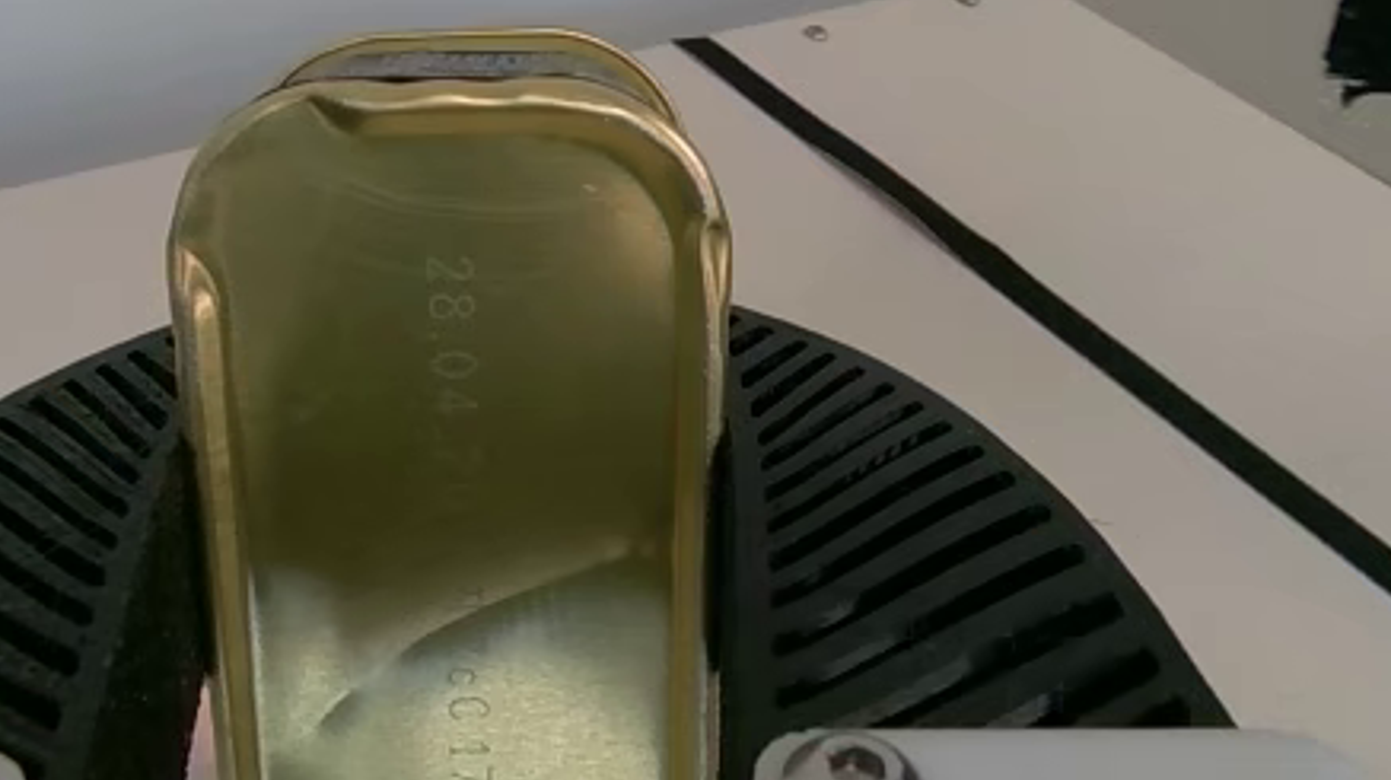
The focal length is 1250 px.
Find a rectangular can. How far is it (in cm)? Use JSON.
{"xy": [450, 249], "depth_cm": 10.4}
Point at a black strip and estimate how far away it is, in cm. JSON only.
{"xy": [1293, 498], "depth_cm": 47.9}
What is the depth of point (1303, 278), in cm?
61.5
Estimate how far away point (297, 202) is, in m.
0.103
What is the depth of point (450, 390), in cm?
10.8
